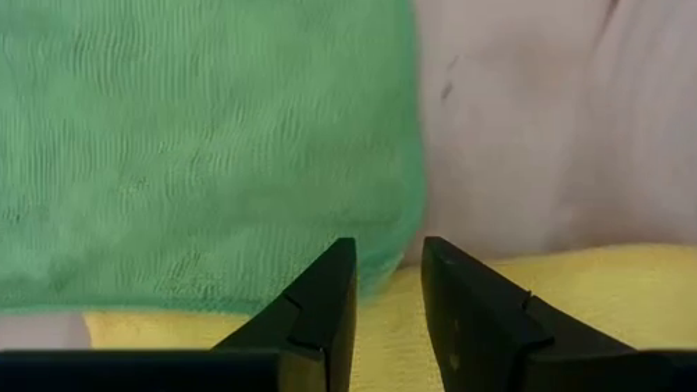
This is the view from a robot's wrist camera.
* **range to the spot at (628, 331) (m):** 0.108
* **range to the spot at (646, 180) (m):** 0.113
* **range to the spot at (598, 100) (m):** 0.114
